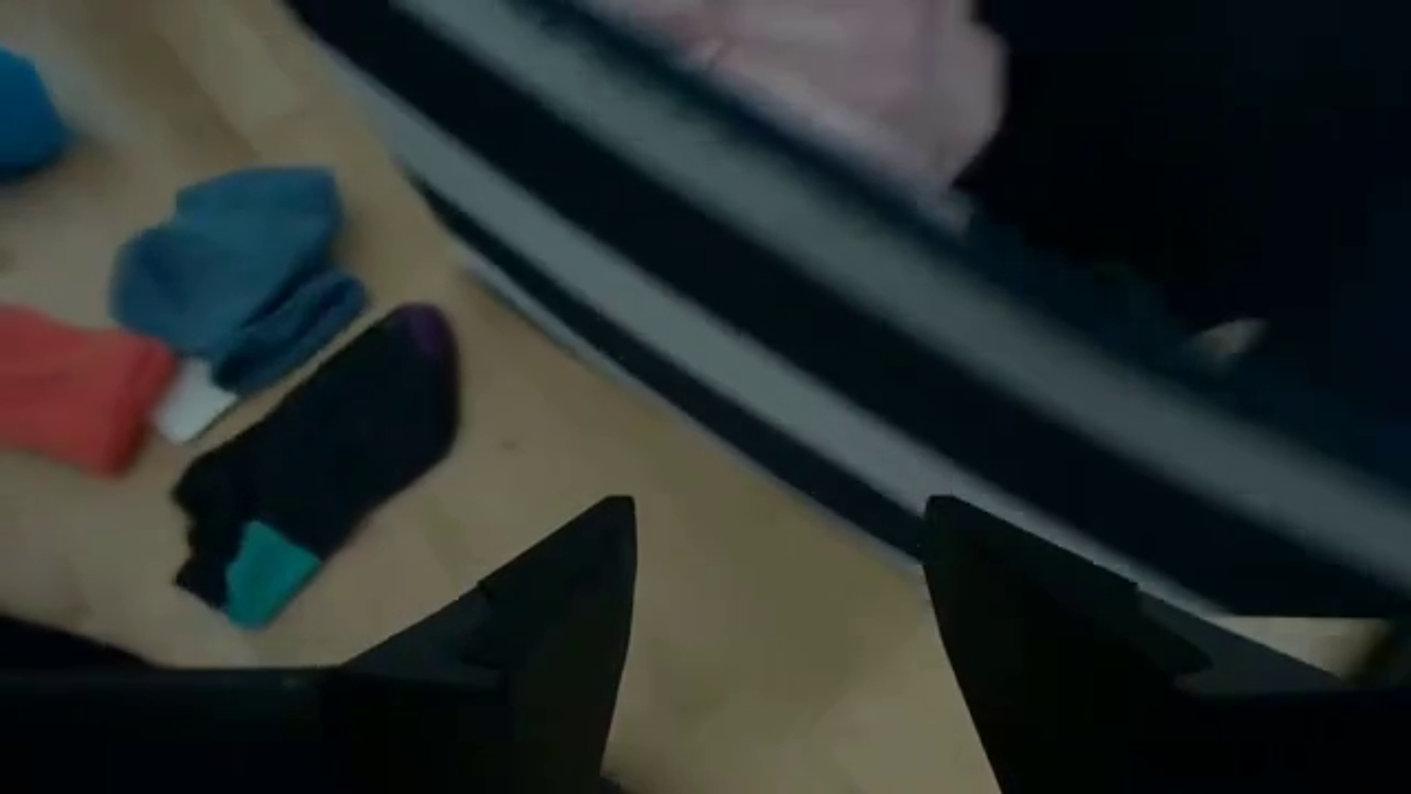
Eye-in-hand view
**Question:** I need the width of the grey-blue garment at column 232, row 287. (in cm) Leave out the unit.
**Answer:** 11.3

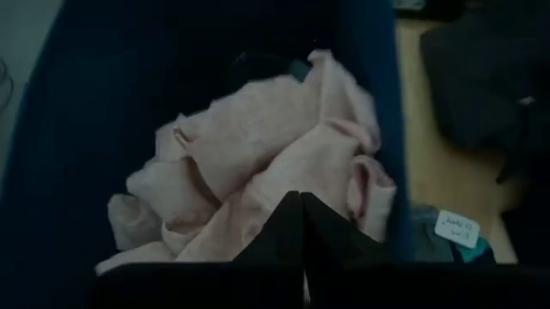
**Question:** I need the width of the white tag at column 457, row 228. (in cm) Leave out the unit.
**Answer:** 3.4

